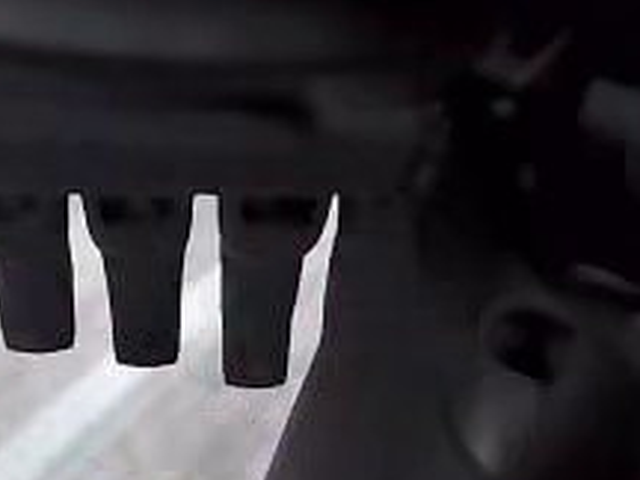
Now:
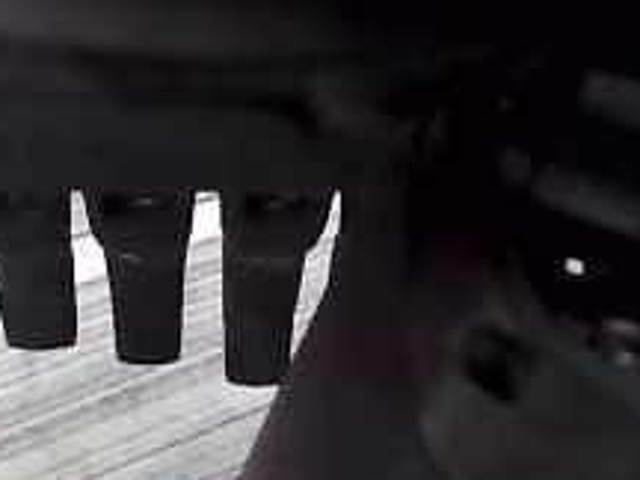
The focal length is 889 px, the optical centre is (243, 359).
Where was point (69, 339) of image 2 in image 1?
on the gripper
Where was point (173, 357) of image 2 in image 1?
on the gripper
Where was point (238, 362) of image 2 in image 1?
on the gripper
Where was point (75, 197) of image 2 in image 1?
on the gripper
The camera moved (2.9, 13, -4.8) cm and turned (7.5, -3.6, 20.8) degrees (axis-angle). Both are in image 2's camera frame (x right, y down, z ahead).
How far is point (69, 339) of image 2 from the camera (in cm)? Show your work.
Match in image 1: it moves with the camera, so can't triangulate
Depth by eye: about 6.3 cm
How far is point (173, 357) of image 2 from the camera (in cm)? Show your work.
Match in image 1: it moves with the camera, so can't triangulate
Depth by eye: about 7.8 cm
